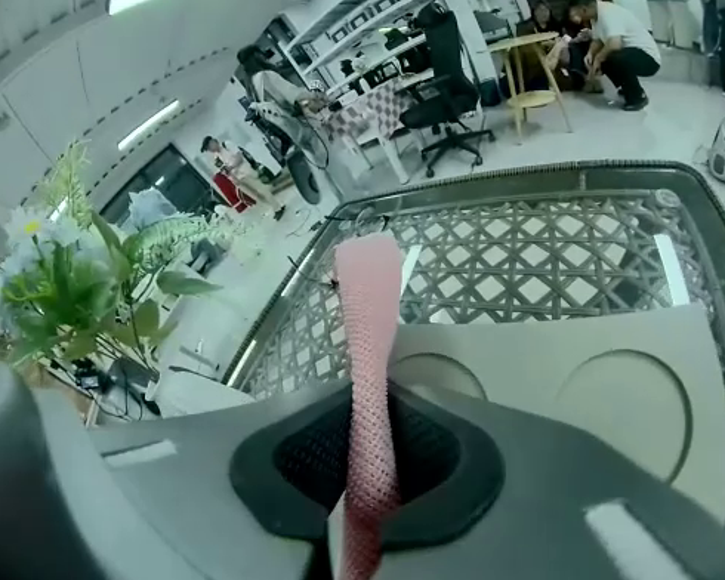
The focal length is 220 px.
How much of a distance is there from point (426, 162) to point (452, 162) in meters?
0.28

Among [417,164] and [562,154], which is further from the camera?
[417,164]

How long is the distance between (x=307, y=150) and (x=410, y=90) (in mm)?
1008

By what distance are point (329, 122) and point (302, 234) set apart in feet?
4.01

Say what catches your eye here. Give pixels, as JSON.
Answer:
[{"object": "pink cloth", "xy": [364, 324]}, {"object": "flat grey box", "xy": [582, 391]}, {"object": "metal lattice table", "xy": [537, 258]}]

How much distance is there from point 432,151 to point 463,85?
761 mm

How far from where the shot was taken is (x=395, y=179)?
1890 millimetres

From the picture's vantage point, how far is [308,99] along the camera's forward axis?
3.891ft

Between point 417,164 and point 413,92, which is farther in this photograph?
point 417,164

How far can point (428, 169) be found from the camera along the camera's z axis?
5.055ft

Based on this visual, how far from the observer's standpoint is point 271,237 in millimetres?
2914

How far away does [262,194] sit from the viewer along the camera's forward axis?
2976mm

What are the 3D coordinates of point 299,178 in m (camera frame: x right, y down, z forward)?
(-0.545, -0.936, 1.721)

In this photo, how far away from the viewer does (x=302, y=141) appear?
55.95 inches

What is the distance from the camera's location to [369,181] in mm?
2195

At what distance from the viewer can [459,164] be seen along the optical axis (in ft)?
4.80

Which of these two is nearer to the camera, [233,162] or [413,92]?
[413,92]

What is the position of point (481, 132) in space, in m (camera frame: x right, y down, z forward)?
(0.950, -1.246, 1.381)
